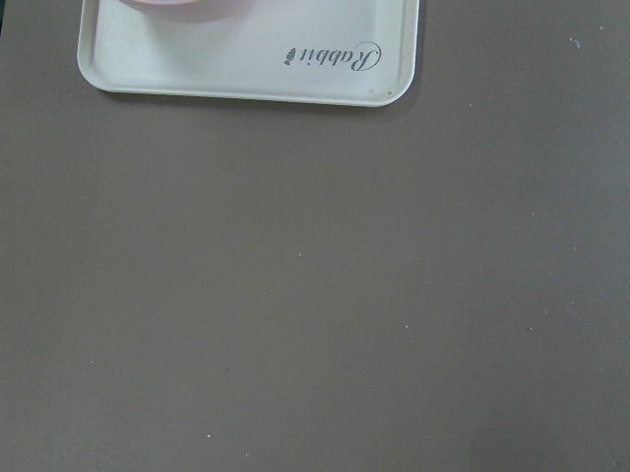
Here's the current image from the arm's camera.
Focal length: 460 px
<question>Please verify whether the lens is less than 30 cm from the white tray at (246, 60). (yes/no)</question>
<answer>No</answer>
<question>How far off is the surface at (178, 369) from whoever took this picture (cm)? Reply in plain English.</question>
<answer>In camera coordinates, the surface at (178, 369) has a depth of 41.6 cm.</answer>
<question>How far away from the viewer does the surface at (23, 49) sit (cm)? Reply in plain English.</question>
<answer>Along the camera's viewing axis, the surface at (23, 49) is 43.6 cm out.</answer>
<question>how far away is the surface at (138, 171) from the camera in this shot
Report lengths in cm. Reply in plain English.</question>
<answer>The z-distance from the camera to the surface at (138, 171) is 42.6 cm.</answer>
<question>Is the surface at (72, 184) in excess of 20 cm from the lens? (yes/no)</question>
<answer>Yes</answer>
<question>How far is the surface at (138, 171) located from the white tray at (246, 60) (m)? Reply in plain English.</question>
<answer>The white tray at (246, 60) lies at a distance from the surface at (138, 171) of about 0.144 m.</answer>
